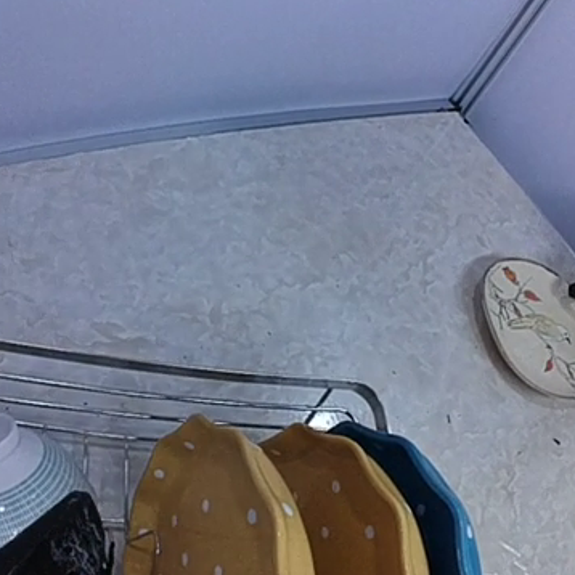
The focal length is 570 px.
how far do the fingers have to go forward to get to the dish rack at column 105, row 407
24.1 centimeters

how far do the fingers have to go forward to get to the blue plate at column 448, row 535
9.4 centimeters

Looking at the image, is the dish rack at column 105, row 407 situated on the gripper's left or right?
Left

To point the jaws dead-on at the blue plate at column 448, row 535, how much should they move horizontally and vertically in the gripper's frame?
Right by 5.2 centimeters, down by 14.4 centimeters

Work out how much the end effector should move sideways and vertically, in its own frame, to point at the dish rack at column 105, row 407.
Left by 17.8 centimeters, down by 20.0 centimeters

